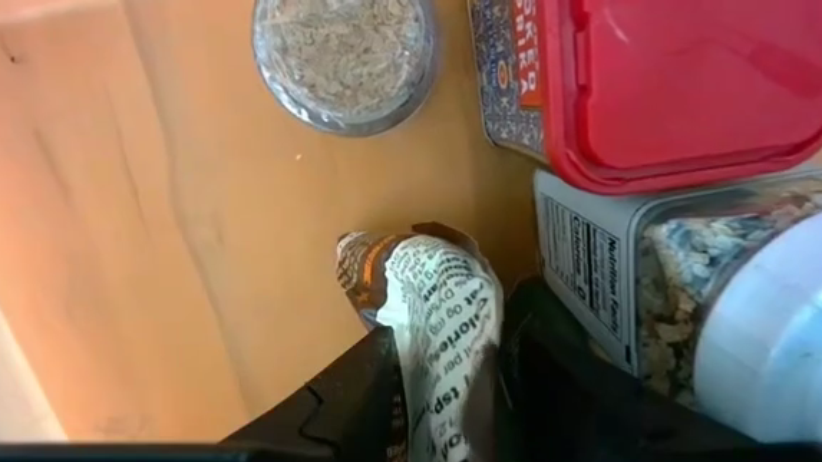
Query: Would turning the camera right reduce the error in centring the container at pixel (659, 95)? Format: JSON
Result: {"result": "yes"}
Query: If the image is covered over from the bottom upward, is the packet at pixel (419, 281) hidden before the jar at pixel (346, 50)? Format: JSON
Result: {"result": "yes"}
